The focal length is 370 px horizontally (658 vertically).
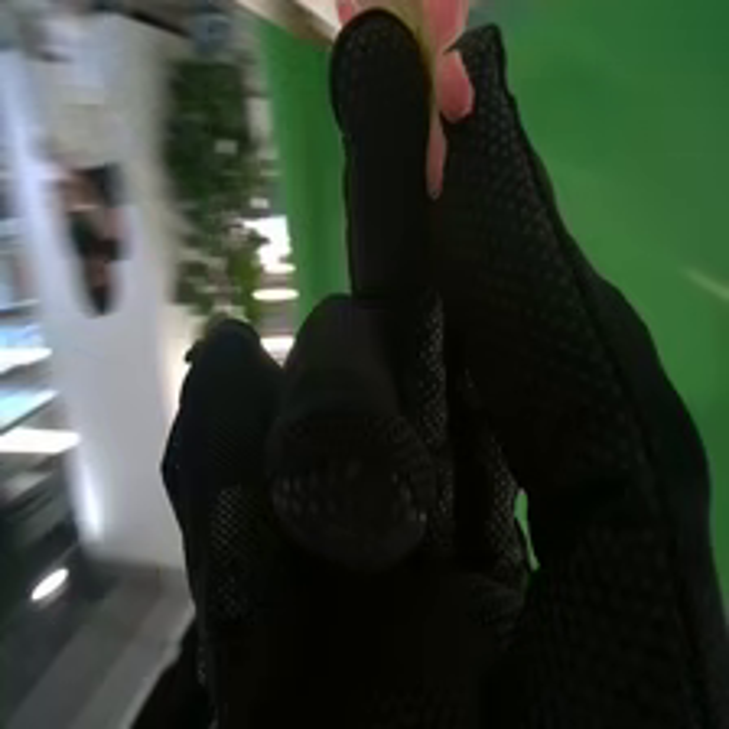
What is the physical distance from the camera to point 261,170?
9.858 ft

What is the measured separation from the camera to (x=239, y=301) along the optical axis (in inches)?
122.94

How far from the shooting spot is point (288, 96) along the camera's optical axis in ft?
4.275

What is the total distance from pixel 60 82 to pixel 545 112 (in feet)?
8.774

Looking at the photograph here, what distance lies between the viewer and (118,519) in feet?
10.370

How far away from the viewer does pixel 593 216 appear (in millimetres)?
1101

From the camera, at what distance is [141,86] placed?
2.628 m

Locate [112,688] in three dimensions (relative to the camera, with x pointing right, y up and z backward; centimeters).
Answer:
(-193.2, -138.9, -275.2)

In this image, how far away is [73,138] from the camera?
226.4 centimetres

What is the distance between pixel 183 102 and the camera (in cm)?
279.4

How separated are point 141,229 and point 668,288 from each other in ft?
9.952

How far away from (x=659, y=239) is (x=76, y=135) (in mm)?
2996

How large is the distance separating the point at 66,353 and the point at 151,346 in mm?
733

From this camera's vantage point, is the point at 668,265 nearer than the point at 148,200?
Yes

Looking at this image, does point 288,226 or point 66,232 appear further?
point 66,232

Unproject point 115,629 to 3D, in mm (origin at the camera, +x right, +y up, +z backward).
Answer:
(-2103, -1257, -3035)

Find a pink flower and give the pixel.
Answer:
(460, 86)

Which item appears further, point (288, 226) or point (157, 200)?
point (157, 200)
